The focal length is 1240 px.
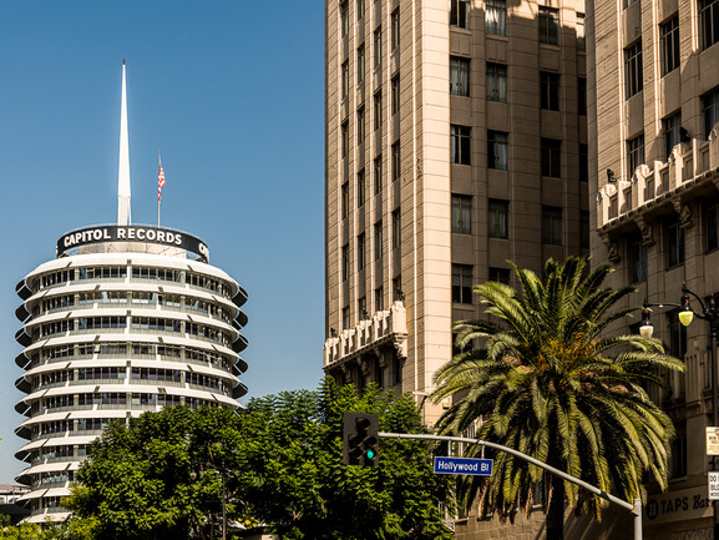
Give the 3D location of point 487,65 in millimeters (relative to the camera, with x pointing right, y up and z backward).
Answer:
(7386, 11761, -71286)

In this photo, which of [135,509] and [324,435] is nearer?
[324,435]

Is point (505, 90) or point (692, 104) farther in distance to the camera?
point (505, 90)

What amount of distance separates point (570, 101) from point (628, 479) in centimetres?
3439

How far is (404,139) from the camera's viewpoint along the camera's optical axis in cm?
7073

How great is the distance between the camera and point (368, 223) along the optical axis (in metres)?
75.3

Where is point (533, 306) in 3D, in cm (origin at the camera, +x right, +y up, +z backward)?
(640, -133, -4546)

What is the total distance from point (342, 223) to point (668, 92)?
33429 millimetres

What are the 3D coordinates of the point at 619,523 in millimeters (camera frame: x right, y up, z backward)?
(10171, -9880, -48444)

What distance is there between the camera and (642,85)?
169 ft

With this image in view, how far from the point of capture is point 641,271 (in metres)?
51.0

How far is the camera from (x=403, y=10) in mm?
72288

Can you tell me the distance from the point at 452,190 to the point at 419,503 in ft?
66.5

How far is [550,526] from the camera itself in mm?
45310

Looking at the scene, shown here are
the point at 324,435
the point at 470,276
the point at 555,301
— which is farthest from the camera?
the point at 470,276

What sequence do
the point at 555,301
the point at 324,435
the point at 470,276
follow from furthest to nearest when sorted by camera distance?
the point at 470,276 > the point at 324,435 > the point at 555,301

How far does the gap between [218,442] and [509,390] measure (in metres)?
37.3

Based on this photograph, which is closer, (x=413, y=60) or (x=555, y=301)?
(x=555, y=301)

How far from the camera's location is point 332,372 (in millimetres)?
78734

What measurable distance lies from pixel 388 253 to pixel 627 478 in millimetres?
31079

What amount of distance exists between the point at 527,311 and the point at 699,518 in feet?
31.2

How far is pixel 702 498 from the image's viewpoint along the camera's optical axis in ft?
145

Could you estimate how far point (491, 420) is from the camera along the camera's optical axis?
43.7 m
